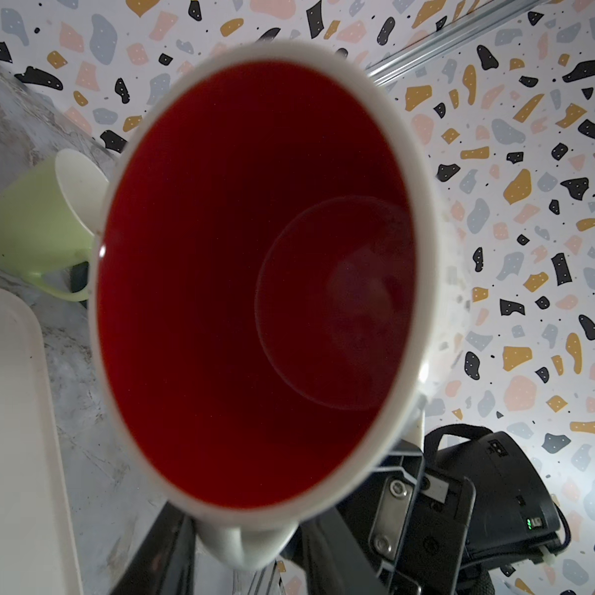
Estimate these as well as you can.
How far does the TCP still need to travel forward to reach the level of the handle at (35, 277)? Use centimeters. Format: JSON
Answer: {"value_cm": 22.7}
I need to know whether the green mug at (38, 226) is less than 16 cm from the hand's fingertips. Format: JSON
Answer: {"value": false}
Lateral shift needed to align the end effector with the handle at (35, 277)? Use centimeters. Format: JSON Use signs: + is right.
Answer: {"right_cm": -20.2}
